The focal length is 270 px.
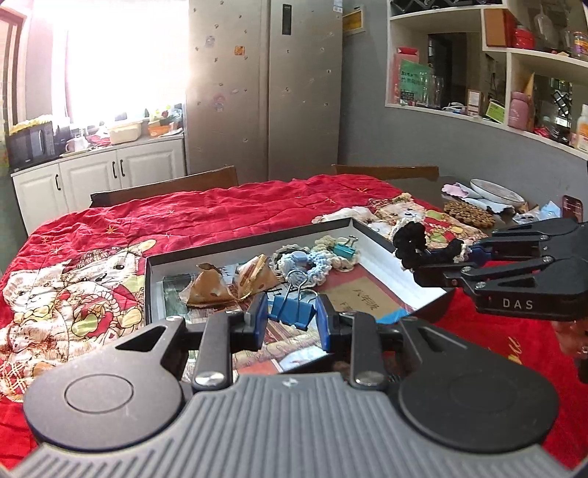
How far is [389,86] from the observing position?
122.3cm

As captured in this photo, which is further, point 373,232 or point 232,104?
point 232,104

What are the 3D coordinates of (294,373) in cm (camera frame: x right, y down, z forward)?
(0.3, 10.4, 18.5)

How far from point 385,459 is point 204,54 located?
150.2cm

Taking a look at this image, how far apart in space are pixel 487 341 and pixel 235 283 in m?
0.316

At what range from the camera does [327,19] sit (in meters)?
1.245

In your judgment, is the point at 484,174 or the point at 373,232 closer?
the point at 373,232

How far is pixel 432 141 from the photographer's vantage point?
1.076 metres

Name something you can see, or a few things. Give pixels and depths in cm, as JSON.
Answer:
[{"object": "blue binder clip", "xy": [293, 312], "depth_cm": 14.3}]

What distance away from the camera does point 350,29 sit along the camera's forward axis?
1.337 metres

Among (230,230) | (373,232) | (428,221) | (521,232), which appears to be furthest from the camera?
(428,221)

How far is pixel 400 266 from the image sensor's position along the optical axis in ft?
1.147

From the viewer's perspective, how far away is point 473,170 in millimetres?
899

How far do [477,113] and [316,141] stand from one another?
940 millimetres

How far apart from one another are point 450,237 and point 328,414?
0.511 m

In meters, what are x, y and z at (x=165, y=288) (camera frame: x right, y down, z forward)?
(-0.156, 0.068, 0.309)

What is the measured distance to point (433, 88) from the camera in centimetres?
108.3

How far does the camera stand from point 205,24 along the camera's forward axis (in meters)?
1.031
